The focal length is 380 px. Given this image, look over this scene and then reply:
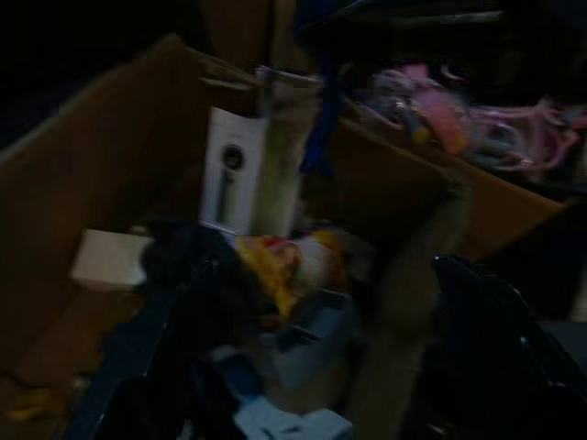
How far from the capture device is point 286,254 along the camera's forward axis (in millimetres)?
308

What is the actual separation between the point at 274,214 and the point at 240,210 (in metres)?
0.03

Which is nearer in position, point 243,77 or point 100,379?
point 100,379

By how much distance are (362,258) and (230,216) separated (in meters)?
0.15

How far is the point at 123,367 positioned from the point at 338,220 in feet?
1.13

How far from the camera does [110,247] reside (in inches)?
12.31

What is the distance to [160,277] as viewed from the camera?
262mm

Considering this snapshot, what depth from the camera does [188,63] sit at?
326 millimetres

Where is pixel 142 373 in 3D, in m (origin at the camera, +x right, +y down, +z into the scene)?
(-0.027, 0.027, 0.065)

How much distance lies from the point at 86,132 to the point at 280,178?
15.4cm

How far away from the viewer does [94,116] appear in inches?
11.16

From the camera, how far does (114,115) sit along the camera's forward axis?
300mm

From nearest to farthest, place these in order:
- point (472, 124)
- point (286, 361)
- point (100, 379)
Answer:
point (100, 379), point (286, 361), point (472, 124)

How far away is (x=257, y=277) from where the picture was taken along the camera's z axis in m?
0.29

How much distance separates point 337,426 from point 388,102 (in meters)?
0.51

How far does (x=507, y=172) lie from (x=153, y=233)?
625 mm

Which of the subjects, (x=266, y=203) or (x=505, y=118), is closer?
(x=266, y=203)

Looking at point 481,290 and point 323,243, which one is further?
point 323,243

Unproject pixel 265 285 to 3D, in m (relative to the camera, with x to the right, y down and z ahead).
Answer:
(-0.025, 0.053, 0.295)

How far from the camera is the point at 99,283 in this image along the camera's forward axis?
30.5 centimetres

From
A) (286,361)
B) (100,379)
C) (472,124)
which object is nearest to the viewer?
(100,379)

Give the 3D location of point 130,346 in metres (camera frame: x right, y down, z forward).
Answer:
(-0.032, 0.024, 0.071)

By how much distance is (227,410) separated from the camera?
0.27 m
